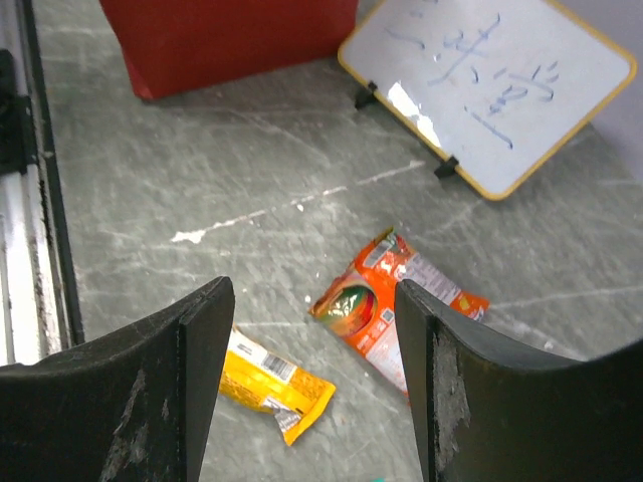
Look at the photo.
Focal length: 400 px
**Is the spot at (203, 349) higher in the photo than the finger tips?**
no

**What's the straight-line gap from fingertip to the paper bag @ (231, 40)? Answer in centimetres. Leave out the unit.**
43.3

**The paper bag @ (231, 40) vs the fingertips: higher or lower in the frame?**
higher

